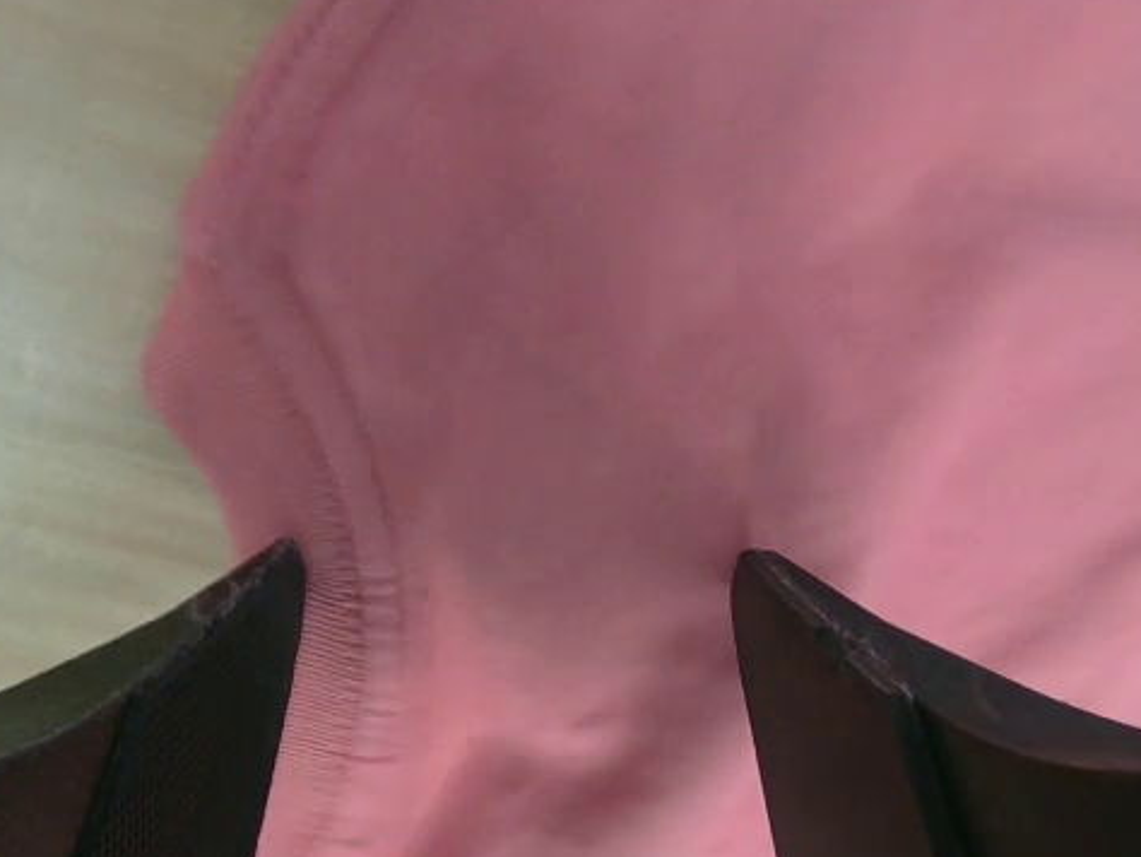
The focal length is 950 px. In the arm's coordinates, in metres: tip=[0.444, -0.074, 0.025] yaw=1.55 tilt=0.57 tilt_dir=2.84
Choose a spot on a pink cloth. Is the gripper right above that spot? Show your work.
Pink cloth: at (653, 220)
Going straight down, the gripper lands at: (513, 541)
Gap right in the picture ≈ 0.021 m
Gap up in the picture ≈ 0.052 m
Picture right, in the arm's axes = (cos(yaw), sin(yaw)) = (cos(1.55), sin(1.55)) = (0.021, 1.000)
Picture up, in the arm's axes = (-sin(yaw), cos(yaw)) = (-1.000, 0.021)
Move = gap right × picture right + gap up × picture up = 0.021 × (0.021, 1.000) + 0.052 × (-1.000, 0.021) = (-0.052, 0.022) m
New position = tip + move = (0.444, -0.074) + (-0.052, 0.022) = (0.392, -0.052) m
Length of the move = √((-0.052)² + 0.022²) = 0.056 m
Lined up (within 0.02 m)? 0.056 ≥ 0.02, so no
